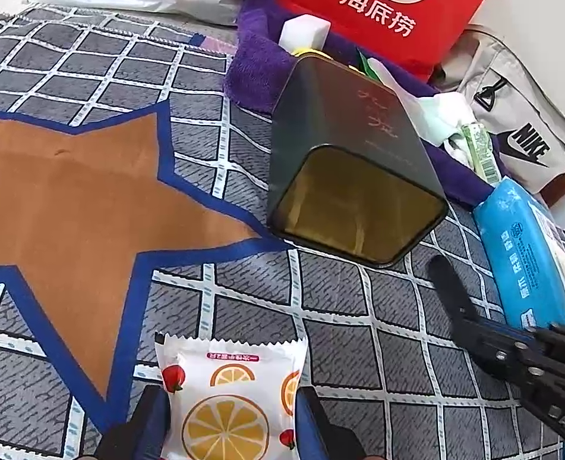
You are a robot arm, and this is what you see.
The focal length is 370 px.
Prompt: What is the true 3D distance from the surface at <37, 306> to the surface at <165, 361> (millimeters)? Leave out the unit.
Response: 55

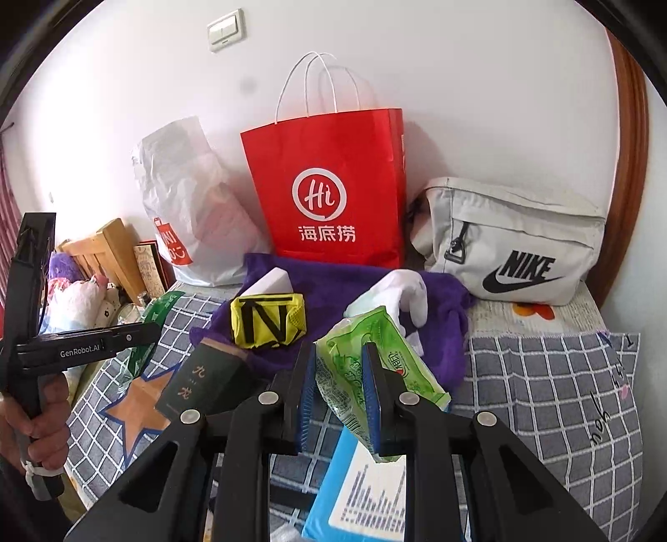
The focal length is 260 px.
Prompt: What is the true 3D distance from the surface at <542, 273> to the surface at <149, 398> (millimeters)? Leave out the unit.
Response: 630

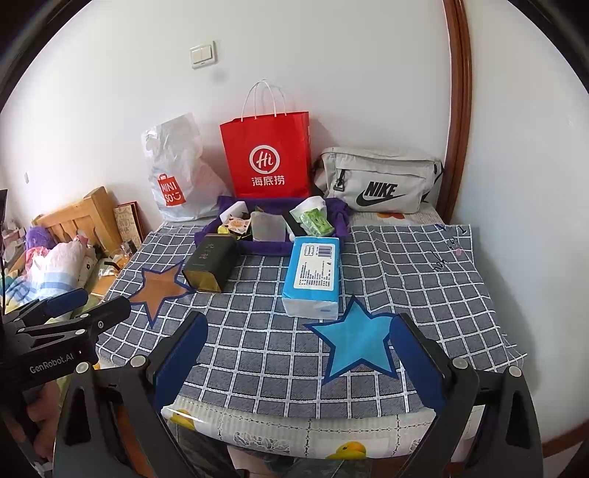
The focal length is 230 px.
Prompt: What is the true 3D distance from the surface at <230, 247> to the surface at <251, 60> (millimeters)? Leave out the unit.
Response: 572

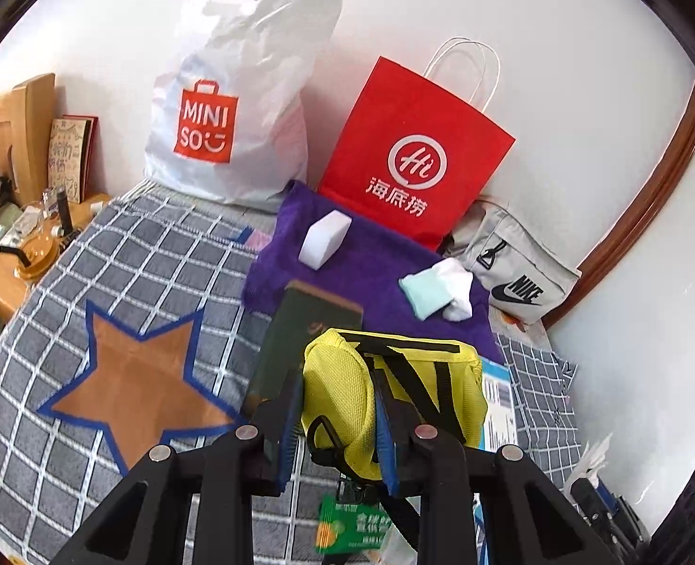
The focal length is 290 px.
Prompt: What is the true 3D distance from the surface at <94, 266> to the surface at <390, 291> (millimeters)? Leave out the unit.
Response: 389

